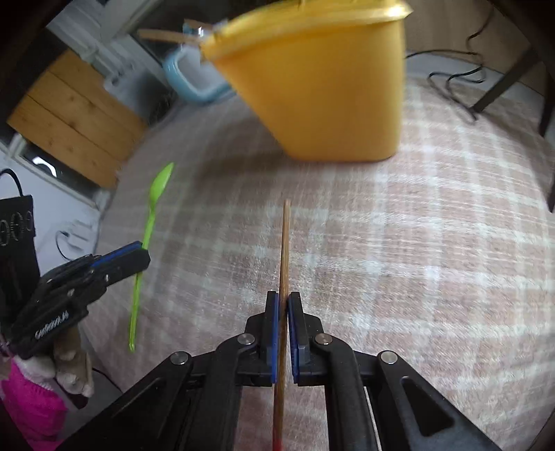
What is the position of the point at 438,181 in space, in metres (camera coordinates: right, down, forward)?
(0.137, -0.050, 0.140)

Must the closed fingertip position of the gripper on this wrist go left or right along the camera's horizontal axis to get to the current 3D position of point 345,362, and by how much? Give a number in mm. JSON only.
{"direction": "right", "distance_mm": 22}

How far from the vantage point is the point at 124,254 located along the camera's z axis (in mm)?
130

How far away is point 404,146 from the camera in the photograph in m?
0.163

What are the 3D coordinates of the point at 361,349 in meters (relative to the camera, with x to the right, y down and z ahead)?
(0.058, 0.077, 0.129)

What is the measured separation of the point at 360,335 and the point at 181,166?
32.7 centimetres

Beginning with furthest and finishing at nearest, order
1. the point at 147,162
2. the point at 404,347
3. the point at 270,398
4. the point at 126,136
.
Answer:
1. the point at 126,136
2. the point at 147,162
3. the point at 270,398
4. the point at 404,347

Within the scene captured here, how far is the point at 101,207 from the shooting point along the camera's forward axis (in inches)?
17.36

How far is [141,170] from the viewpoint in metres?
0.379

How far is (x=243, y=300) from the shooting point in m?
0.179

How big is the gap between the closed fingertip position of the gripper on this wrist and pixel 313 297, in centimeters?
3.7

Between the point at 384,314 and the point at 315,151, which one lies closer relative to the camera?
the point at 384,314

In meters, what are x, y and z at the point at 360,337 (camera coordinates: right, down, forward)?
(0.057, 0.068, 0.132)

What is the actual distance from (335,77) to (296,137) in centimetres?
7.3

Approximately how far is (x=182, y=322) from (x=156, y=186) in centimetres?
14.1

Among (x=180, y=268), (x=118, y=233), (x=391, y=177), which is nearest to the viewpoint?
(x=391, y=177)

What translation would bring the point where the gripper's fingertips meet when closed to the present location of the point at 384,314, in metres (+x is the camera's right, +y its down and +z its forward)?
(0.073, 0.016, 0.002)

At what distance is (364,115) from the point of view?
122 mm

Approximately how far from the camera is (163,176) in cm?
14.1

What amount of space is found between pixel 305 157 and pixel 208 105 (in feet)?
0.983

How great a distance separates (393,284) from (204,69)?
0.452 metres

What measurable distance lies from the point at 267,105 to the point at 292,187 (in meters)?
0.083

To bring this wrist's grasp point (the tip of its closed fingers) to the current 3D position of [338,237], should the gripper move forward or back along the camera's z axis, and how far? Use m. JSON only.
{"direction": "forward", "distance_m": 0.035}

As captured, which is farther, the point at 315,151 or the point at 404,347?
the point at 315,151

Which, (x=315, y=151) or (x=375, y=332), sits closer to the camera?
(x=375, y=332)

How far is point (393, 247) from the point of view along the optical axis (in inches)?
5.64

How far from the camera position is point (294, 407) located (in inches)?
5.12
